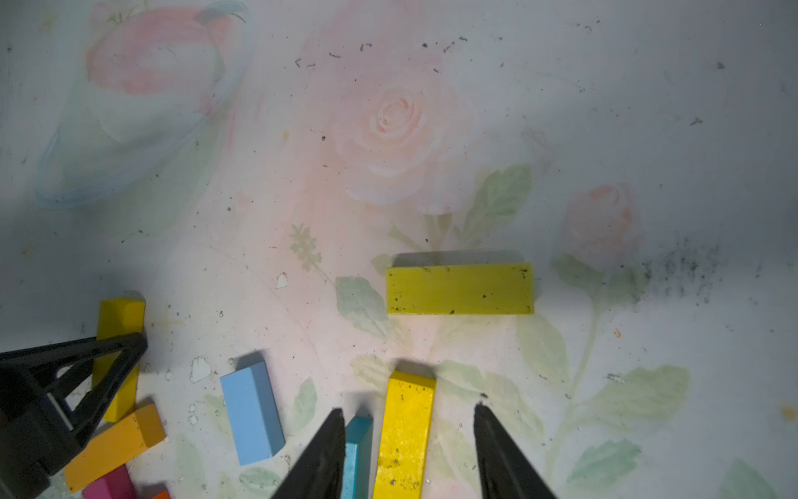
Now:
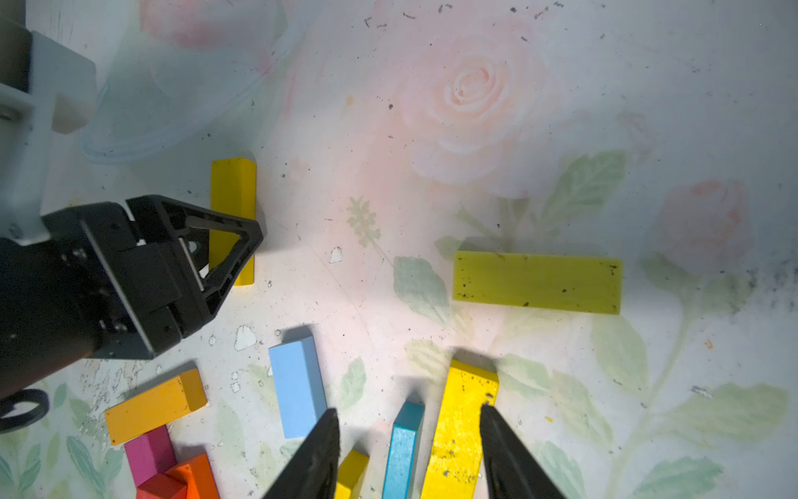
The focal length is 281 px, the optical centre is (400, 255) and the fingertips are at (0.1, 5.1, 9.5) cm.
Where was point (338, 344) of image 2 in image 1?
[288, 367]
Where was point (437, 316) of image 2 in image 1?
[378, 330]
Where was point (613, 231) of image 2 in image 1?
[526, 238]
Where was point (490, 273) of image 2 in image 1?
[418, 286]
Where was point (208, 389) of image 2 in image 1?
[166, 425]
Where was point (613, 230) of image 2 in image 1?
[526, 237]
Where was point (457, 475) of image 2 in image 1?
[403, 483]
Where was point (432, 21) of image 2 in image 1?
[355, 59]
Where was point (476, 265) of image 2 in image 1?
[405, 280]
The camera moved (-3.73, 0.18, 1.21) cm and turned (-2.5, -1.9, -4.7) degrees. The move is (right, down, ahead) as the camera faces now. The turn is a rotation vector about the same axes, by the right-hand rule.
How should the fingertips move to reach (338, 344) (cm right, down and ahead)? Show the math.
Match in image 1: (288, 367)
Lens distortion: small
With the camera's turn undone = (288, 367) rotated by (2.5, 1.9, 4.7) degrees = (292, 343)
Parallax in x = 292 − 338 = -46 px
Pixels from centre = 292 − 400 = -108 px
Depth = (focal length × move right − pixels from centre × move ahead) / parallax = (281 × (-3.73) − (-108) × 1.21) / (-46) = (-1048.13 − (-130.68)) / (-46) = -917.45 / (-46) = 19.9 cm
Right of the camera ≈ -4.4 cm
Down from the camera ≈ 5.9 cm
From the fingertips = (right, down, depth) − fingertips = (-4.4, 5.9, 19.9) − (0.1, 5.1, 9.5) = (-4.5, 0.8, 10.4) cm
Between the fingers? no
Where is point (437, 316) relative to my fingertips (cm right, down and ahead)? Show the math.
Match in image 1: (378, 330)
Lens distortion: small
With the camera's turn undone = (378, 330) rotated by (2.5, 1.9, 4.7) degrees = (382, 315)
Parallax in x = 382 − 437 = -55 px
Pixels from centre = 382 − 400 = -18 px
Depth = (focal length × move right − pixels from centre × move ahead) / parallax = (281 × (-3.73) − (-18) × 1.21) / (-55) = (-1048.13 − (-21.78)) / (-55) = -1026.35 / (-55) = 18.7 cm
Right of the camera ≈ 2.5 cm
Down from the camera ≈ 3.8 cm
From the fingertips = (right, down, depth) − fingertips = (2.5, 3.8, 18.7) − (0.1, 5.1, 9.5) = (2.4, -1.3, 9.2) cm
Between the fingers? no
